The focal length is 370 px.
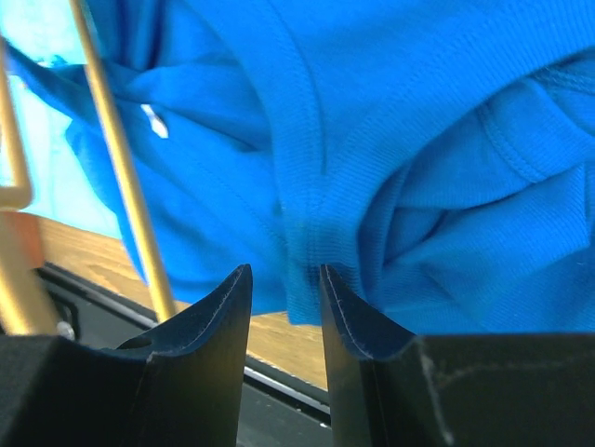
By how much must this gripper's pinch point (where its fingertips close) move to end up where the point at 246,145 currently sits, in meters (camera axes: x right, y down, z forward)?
(-0.019, -0.058, 0.025)

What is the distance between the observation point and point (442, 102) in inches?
4.99

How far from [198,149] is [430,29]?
118 mm

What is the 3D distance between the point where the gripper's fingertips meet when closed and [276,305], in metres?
0.055

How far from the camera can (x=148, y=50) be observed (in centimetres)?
21.7

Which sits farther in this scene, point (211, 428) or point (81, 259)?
point (81, 259)

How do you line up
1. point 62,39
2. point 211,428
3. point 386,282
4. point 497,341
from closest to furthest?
point 497,341 < point 211,428 < point 386,282 < point 62,39

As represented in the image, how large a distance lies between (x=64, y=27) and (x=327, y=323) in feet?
0.973

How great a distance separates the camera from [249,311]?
142 millimetres

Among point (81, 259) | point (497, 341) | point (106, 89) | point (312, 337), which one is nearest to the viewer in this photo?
point (497, 341)

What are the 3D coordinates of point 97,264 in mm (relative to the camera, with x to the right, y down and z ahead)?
(-206, 40, 368)

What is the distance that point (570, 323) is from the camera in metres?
0.144

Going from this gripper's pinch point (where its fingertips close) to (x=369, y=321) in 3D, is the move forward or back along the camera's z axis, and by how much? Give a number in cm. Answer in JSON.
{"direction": "back", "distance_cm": 6.1}

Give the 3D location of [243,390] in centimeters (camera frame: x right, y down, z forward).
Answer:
(-4.7, 13.7, 30.3)

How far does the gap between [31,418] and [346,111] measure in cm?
12.9

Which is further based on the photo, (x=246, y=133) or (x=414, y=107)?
(x=246, y=133)

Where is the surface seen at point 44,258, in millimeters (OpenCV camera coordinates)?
(-300, 39, 423)

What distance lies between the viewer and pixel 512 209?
0.139m

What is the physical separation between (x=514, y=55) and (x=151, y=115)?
0.170 m

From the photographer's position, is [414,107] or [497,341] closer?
[497,341]

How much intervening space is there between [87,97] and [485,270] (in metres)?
0.226

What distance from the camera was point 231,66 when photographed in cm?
17.8

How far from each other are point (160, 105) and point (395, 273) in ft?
0.493

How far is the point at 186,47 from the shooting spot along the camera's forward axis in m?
0.203

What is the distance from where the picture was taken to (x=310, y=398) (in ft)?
0.882

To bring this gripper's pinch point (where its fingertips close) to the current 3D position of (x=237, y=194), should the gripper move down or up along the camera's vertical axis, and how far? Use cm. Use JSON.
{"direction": "up", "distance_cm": 3.6}

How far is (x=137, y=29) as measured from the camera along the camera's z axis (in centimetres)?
21.1
